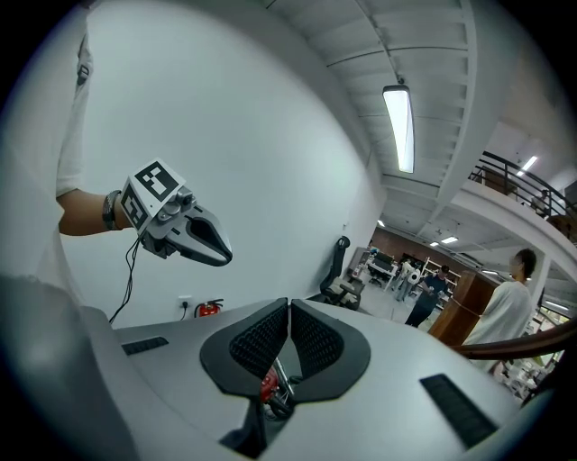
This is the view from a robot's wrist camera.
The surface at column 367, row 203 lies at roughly 216 cm from the camera.
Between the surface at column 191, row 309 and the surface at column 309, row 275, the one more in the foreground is the surface at column 191, row 309.
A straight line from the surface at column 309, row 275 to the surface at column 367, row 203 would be 158 cm long.
